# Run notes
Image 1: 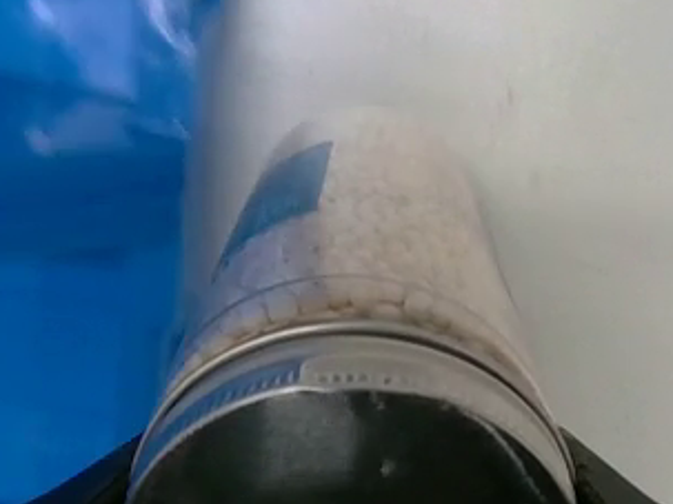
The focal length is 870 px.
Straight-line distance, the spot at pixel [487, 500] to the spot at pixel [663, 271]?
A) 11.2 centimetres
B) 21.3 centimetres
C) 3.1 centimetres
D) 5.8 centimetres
B

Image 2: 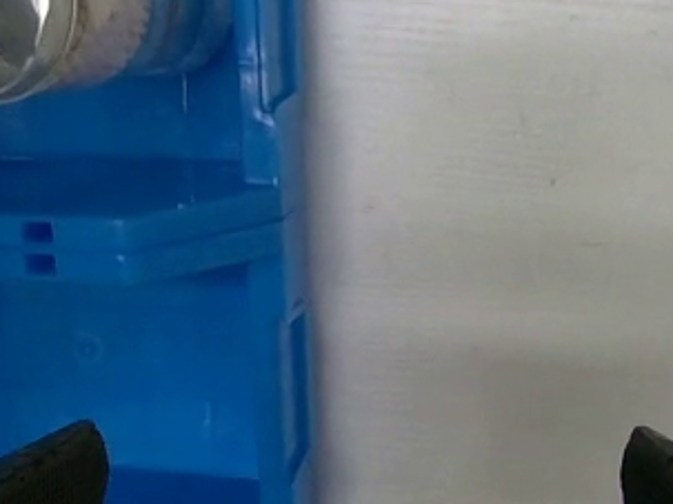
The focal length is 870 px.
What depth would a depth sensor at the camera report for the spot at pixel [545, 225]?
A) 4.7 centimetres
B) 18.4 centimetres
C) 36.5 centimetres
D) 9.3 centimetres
C

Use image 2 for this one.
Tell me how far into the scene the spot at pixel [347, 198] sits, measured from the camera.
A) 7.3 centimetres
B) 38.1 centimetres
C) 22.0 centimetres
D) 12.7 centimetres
B

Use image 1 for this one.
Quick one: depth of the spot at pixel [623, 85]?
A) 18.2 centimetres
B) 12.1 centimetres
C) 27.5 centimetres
C

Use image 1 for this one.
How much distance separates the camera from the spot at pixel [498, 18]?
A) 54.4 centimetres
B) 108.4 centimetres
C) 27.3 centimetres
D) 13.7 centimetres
C

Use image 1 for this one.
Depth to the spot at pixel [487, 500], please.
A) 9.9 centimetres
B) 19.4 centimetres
A

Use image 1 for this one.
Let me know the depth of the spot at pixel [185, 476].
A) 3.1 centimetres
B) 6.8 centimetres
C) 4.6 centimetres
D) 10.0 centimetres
D

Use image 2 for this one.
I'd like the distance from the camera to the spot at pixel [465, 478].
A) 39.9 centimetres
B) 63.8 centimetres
A

